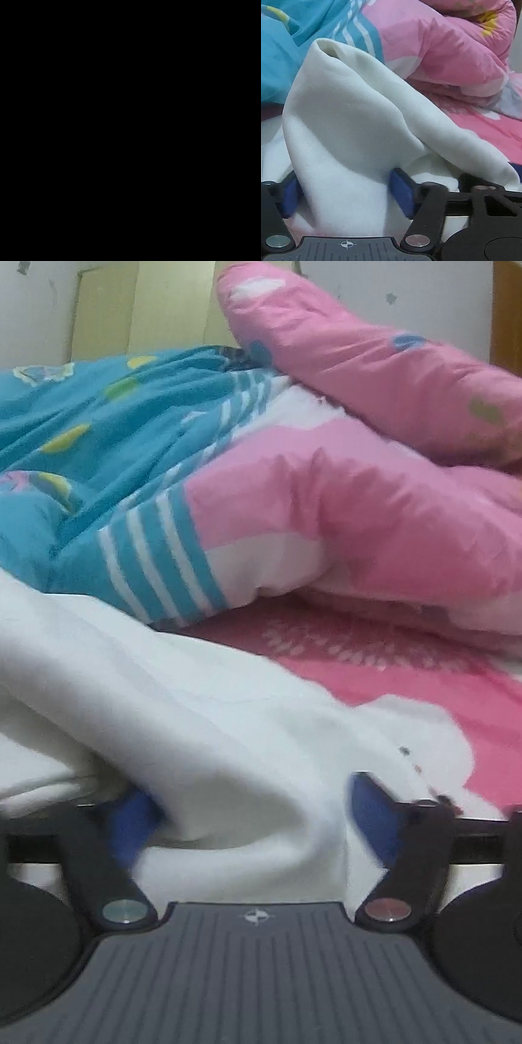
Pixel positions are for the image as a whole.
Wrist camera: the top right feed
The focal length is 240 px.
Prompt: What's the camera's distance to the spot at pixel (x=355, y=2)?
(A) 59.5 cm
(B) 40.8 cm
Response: (B) 40.8 cm

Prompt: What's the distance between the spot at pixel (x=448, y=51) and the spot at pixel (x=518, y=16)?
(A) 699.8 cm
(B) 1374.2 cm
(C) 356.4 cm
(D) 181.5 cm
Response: (D) 181.5 cm

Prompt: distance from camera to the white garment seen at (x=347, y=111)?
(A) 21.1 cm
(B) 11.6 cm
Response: (B) 11.6 cm

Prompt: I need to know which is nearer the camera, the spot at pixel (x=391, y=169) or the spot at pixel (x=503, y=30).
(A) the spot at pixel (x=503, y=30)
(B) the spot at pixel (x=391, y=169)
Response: (B) the spot at pixel (x=391, y=169)

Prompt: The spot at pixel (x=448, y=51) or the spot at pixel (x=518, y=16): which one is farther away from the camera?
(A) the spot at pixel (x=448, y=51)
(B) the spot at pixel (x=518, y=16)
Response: (B) the spot at pixel (x=518, y=16)

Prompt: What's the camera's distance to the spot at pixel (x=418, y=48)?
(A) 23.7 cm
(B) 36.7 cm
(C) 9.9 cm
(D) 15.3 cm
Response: (B) 36.7 cm

